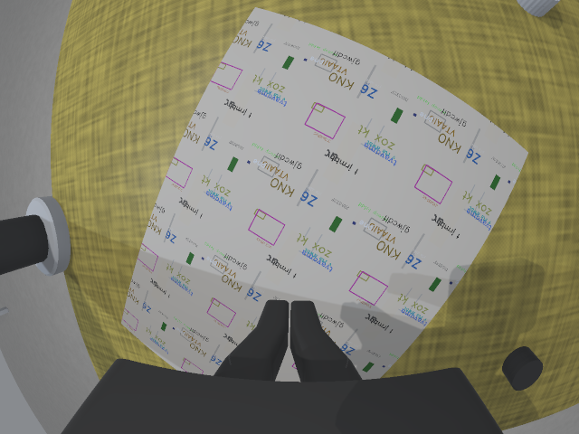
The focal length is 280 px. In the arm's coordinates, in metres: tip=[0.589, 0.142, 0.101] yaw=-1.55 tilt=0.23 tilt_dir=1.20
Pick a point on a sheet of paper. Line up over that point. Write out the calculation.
Sheet of paper: at (316, 202)
Spot straight below the gripper: (311, 268)
Error right in the image ≈ 0.001 m
Error up in the image ≈ 0.042 m
Image right, in the arm's axes = (cos(yaw), sin(yaw)) = (cos(-1.55), sin(-1.55)) = (0.021, -1.000)
Image up, in the arm's axes = (-sin(yaw), cos(yaw)) = (1.000, 0.021)
Move = error right · image right + error up · image up = 0.001 · (0.021, -1.000) + 0.042 · (1.000, 0.021) = (0.042, 0.000) m
New position = tip + move = (0.589, 0.142) + (0.042, 0.000) = (0.631, 0.142) m
Length of the move = √(0.042² + 0.000²) = 0.042 m
Lined up before moving (within 0.02 m)? 0.042 ≥ 0.02, so no
